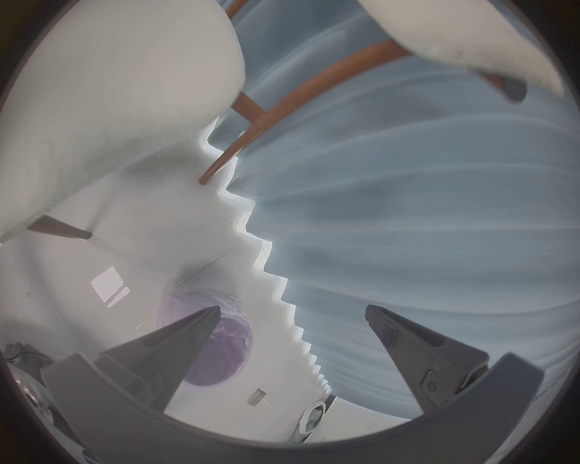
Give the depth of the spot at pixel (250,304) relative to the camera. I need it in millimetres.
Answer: about 689 millimetres
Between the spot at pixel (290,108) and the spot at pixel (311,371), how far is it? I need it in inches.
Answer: about 61.6 inches
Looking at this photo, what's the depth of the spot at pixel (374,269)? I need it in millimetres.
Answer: about 426 millimetres
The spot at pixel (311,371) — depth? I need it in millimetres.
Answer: about 1011 millimetres
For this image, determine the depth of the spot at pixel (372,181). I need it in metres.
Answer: about 0.338 metres
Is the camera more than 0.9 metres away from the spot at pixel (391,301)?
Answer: no
